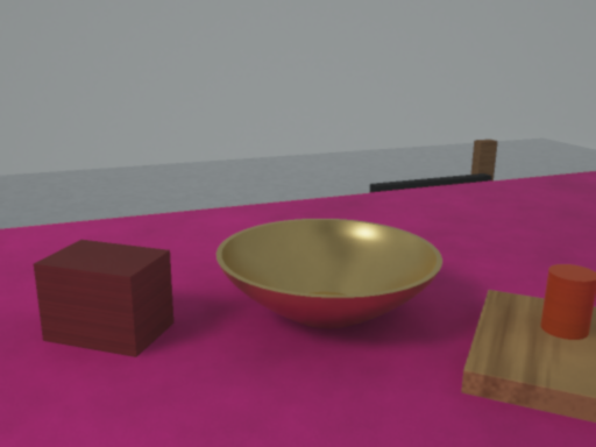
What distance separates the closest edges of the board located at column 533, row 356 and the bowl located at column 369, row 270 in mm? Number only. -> 29
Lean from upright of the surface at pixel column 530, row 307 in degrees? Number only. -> 90
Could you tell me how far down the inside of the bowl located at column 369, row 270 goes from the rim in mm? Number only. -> 32
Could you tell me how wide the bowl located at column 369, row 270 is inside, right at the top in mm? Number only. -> 110
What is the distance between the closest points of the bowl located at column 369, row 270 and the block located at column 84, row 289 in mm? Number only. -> 23
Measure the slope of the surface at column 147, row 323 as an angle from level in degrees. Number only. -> 90
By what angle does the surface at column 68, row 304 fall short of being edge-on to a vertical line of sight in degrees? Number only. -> 0
